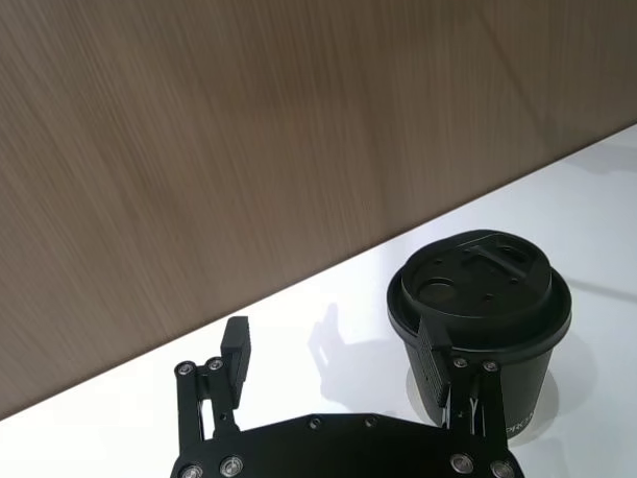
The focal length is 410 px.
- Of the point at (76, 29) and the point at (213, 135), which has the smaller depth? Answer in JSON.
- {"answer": "point at (76, 29)"}
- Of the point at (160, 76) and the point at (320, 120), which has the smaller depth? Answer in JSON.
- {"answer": "point at (160, 76)"}
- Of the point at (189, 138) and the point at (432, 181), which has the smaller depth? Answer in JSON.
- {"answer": "point at (189, 138)"}
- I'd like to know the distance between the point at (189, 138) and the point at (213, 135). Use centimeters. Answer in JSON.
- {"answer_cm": 1.9}
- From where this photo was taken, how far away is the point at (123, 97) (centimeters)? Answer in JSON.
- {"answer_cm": 29.2}
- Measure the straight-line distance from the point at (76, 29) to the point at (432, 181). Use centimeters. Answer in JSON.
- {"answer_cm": 34.6}
